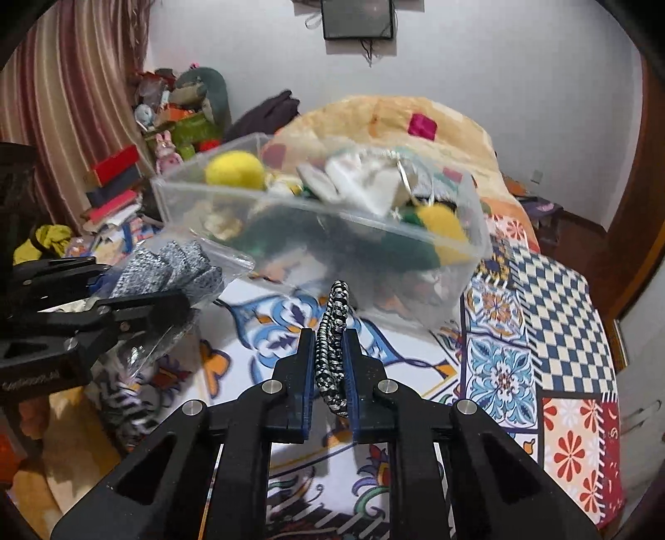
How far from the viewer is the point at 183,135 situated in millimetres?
1276

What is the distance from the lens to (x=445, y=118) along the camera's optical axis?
0.634 metres

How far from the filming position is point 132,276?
11.2cm

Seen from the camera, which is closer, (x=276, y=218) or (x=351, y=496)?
(x=351, y=496)

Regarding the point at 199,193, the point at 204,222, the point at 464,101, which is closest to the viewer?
the point at 199,193

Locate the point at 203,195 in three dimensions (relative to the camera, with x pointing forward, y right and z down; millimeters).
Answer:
(165, -88, -58)

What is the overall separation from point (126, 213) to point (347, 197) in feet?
3.041

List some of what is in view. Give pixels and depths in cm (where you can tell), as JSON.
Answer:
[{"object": "single black-and-white hair tie", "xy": [336, 332]}, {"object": "patterned quilt", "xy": [518, 332], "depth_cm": 16.2}]

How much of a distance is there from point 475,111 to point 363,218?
1632 millimetres

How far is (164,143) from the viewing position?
0.891 m

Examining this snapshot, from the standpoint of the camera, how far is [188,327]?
13.1cm

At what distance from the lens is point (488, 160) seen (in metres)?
0.612

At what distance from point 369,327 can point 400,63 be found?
1599mm

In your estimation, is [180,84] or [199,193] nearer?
[199,193]

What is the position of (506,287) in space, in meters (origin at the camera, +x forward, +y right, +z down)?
(0.198, 0.171, 0.011)

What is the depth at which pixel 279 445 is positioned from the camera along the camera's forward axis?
11.0 cm

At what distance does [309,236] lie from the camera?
15.3 centimetres

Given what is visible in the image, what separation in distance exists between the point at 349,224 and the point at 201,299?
92 millimetres
